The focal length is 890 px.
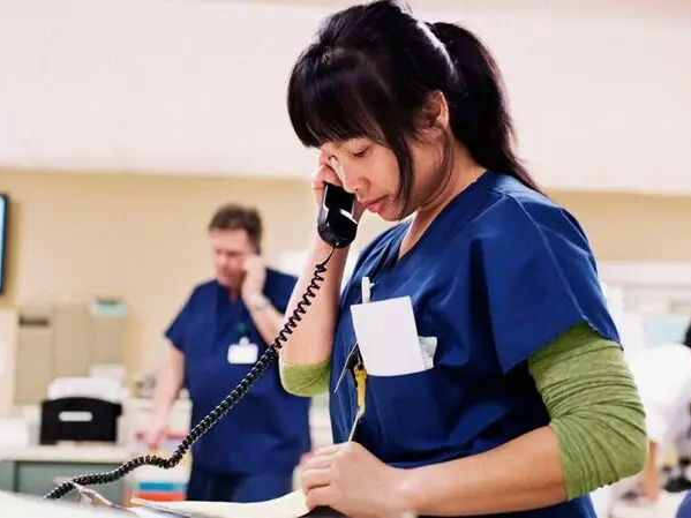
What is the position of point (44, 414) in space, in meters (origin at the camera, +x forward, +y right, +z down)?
(3.72, -1.27, 0.66)

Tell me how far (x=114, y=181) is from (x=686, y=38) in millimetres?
3478

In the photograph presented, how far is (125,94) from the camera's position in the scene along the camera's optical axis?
391cm

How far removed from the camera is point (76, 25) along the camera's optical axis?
3.15m

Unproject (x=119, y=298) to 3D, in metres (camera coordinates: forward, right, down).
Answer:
(5.40, -1.38, 0.24)

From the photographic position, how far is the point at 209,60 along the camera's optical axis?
3488 millimetres

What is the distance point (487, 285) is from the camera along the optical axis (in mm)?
721

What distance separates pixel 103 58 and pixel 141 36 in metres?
0.32

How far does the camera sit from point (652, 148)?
15.8 ft

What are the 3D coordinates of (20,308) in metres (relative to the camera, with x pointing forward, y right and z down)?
(5.17, -1.91, 0.29)

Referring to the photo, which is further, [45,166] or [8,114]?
[45,166]

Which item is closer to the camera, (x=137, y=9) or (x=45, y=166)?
(x=137, y=9)

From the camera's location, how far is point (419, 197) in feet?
2.73

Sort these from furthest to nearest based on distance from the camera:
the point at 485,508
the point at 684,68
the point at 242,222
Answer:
the point at 684,68 → the point at 242,222 → the point at 485,508

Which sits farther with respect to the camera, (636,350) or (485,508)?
(636,350)

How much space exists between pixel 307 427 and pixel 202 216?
2.88 m

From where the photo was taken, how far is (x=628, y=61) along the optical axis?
3.50 m

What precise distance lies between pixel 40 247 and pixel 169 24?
270 centimetres

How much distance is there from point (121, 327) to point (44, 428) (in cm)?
155

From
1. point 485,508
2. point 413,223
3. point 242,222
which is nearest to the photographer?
point 485,508

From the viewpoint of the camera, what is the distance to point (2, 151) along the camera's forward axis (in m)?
5.05

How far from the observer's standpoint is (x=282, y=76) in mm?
3717

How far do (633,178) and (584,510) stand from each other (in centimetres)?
503
